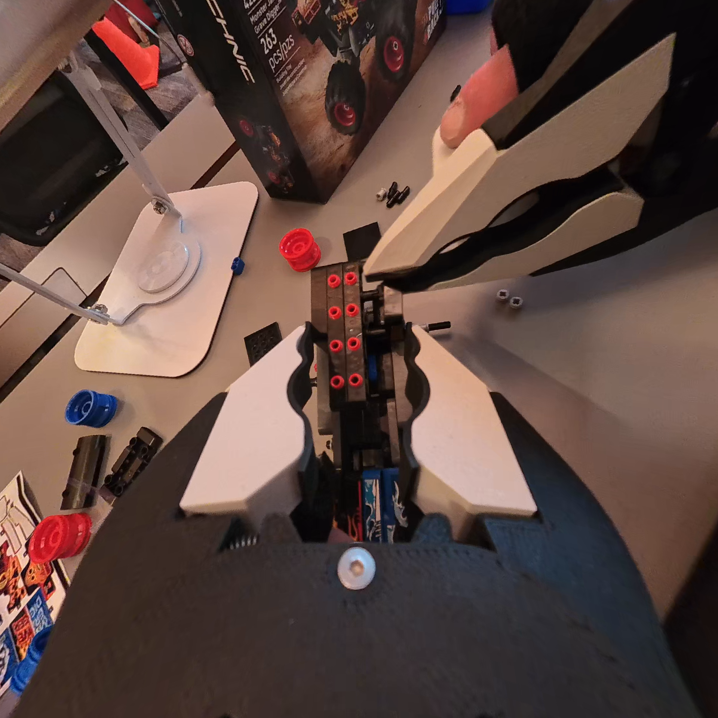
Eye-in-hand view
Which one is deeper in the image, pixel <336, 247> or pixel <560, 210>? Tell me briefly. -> The farther one is pixel <336, 247>.
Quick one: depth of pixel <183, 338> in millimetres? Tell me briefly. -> Its depth is about 275 mm.
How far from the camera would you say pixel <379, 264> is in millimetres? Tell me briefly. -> About 128 mm.
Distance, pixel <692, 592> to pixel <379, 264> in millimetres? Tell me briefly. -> About 199 mm.
